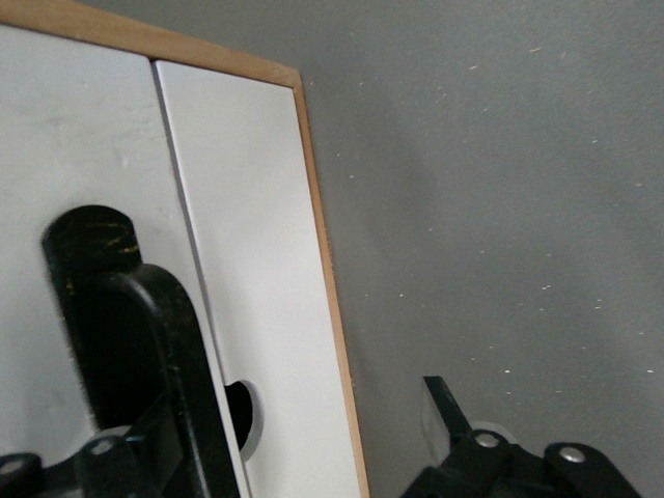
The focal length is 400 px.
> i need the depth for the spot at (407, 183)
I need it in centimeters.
about 24 centimeters
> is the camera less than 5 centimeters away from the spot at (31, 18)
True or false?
false
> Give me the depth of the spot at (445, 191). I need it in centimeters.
about 23 centimeters
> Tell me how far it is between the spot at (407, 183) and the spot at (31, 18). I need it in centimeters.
about 18 centimeters
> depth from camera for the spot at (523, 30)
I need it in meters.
about 0.19 meters
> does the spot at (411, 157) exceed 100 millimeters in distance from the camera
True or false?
true
